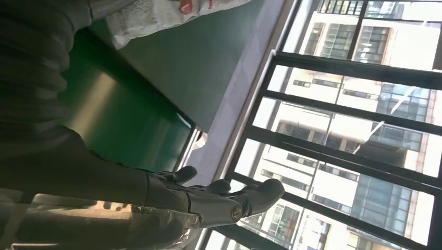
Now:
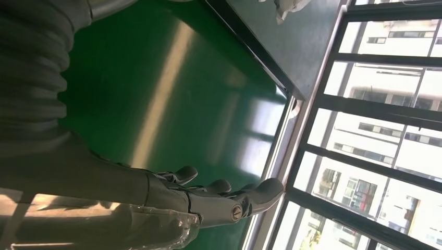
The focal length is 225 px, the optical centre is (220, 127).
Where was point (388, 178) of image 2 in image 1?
[304, 208]
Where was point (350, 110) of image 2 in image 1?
[274, 143]
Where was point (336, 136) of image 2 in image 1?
[263, 165]
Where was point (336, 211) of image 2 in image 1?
[258, 240]
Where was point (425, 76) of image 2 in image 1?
[333, 119]
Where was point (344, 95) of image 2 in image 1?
[272, 129]
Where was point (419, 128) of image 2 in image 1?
[328, 164]
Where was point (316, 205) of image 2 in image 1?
[240, 235]
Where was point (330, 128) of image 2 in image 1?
[258, 157]
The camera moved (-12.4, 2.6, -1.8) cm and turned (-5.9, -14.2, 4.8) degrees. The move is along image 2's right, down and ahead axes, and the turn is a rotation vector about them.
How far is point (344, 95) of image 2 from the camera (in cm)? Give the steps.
Match in image 1: (272, 129)
Lens distortion: small
Corrected for the turn = (272, 129) rotated by (5.9, 14.2, -4.8) degrees = (335, 97)
Shift in x = 335 − 344 = -9 px, too small to triangulate
Estimated depth ≈ 247.5 cm
